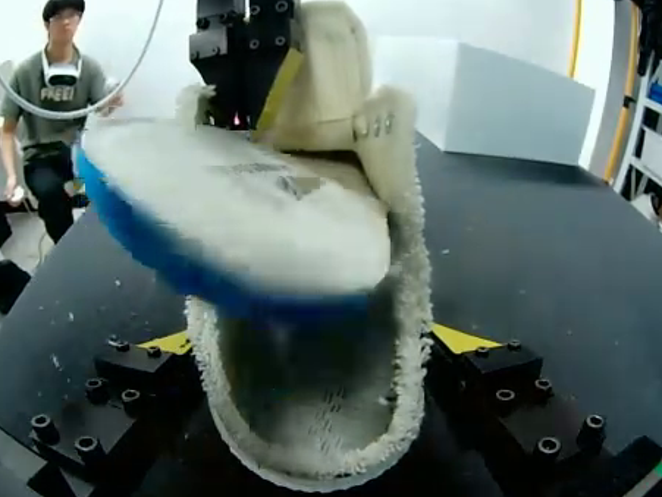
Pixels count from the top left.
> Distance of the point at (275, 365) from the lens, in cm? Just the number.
9.3
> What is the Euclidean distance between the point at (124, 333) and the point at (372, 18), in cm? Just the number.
144.1
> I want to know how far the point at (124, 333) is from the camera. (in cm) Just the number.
12.6
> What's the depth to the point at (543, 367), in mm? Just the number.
123
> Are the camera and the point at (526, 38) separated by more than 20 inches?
yes
